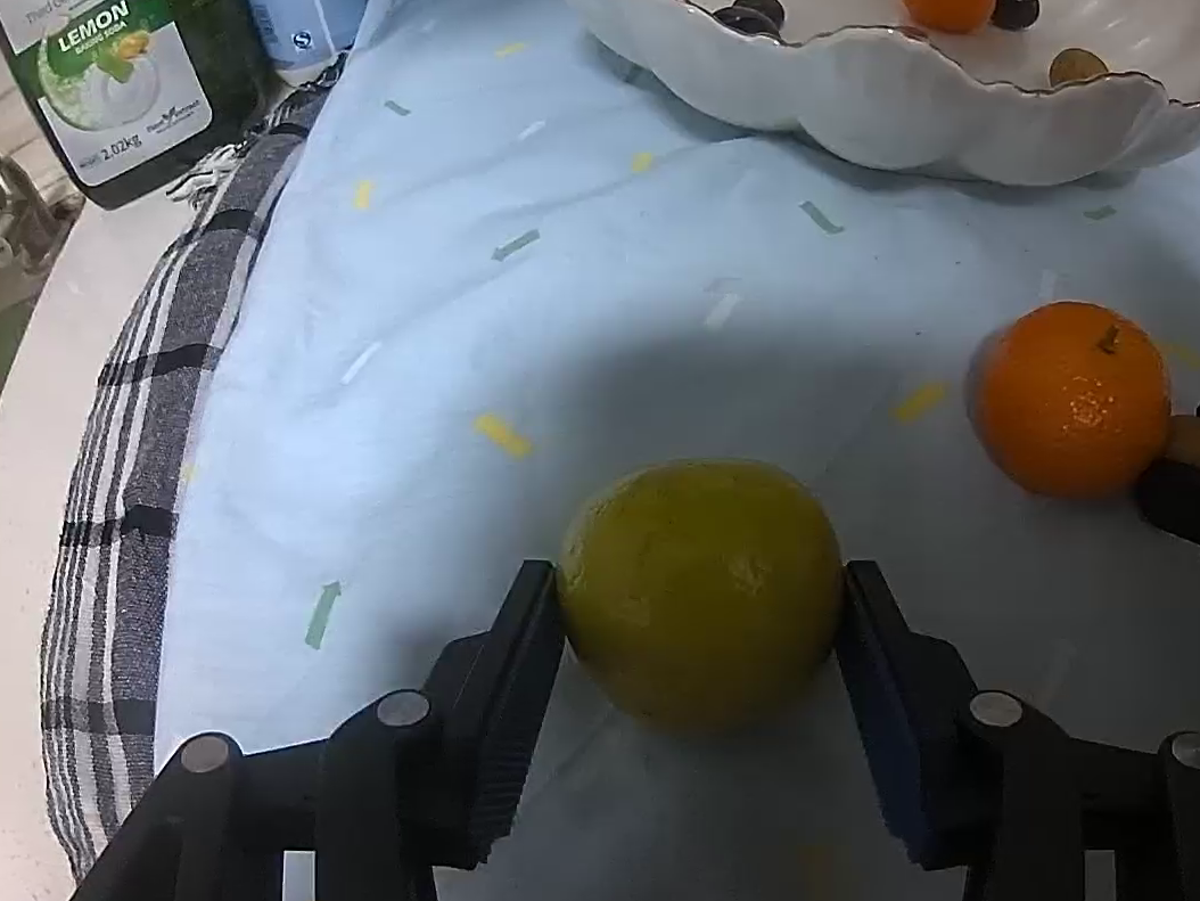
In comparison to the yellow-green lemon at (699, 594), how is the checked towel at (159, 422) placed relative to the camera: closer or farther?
Farther.
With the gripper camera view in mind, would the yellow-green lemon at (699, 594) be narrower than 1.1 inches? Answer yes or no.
No.
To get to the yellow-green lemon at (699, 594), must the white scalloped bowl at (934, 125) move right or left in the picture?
Left.
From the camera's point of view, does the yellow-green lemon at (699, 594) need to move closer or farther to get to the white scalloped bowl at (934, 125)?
Farther.
